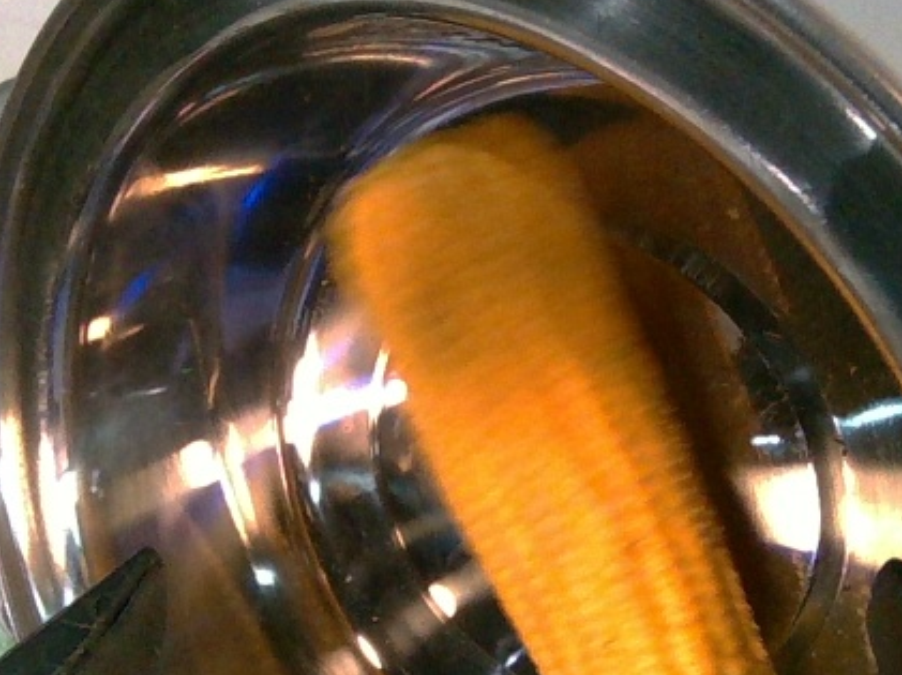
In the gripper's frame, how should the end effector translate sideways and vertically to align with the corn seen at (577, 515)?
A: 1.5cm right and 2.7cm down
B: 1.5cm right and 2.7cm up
A: 1.5cm right and 2.7cm down
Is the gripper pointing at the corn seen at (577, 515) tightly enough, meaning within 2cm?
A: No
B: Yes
A: No
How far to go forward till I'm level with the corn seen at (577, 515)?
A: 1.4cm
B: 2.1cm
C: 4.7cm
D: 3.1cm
C: 4.7cm
